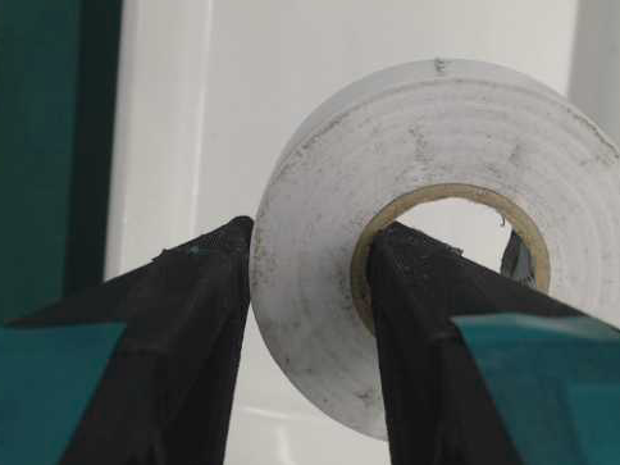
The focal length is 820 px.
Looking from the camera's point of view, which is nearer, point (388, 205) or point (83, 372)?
point (83, 372)

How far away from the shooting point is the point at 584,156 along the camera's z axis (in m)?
0.132

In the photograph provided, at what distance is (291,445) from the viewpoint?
0.368 metres

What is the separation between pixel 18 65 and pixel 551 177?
0.302 metres

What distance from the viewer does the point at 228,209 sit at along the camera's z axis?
0.372 metres

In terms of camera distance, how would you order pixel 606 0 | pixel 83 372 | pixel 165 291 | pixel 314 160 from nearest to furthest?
pixel 83 372 < pixel 165 291 < pixel 314 160 < pixel 606 0

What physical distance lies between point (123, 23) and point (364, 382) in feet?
0.759

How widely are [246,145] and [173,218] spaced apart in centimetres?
4.6

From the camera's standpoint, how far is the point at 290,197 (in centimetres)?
13.9

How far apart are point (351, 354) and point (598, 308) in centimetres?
4.4

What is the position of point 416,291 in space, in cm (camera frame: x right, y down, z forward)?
(1.5, 0.8, 11.5)

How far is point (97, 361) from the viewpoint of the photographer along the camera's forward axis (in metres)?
0.091

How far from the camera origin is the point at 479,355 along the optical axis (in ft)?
0.301

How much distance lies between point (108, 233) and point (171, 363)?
0.851 ft

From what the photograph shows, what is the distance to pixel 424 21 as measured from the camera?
0.351 metres

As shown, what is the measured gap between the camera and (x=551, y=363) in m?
0.088

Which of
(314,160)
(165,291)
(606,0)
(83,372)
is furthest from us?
(606,0)

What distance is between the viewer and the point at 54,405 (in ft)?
0.277

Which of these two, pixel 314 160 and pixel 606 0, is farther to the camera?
pixel 606 0

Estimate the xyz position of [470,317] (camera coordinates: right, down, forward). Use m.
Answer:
(0.020, 0.010, 0.100)

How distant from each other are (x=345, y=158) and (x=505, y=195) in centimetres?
2.7

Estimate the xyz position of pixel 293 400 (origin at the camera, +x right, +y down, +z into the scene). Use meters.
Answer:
(-0.007, 0.077, 0.378)

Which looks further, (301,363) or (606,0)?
(606,0)
